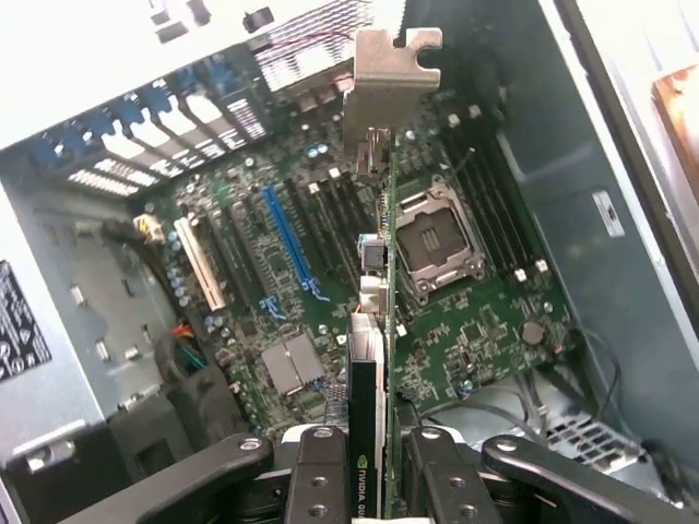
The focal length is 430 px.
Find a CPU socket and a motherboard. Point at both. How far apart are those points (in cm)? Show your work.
CPU socket: pixel (440, 251), depth ~ 38.6 cm
Motherboard: pixel (258, 231), depth ~ 38.9 cm
Difference in the image plane ~ 16.5 cm
Depth difference = 38.9 - 38.6 = 0.3 cm
Total distance = sqrt(difference in the image plane**2 + depth difference**2) = sqrt(16.5**2 + 0.3**2) = 16.5 cm
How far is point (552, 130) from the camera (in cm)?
29.9
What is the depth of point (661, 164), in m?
0.41
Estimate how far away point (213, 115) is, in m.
0.30
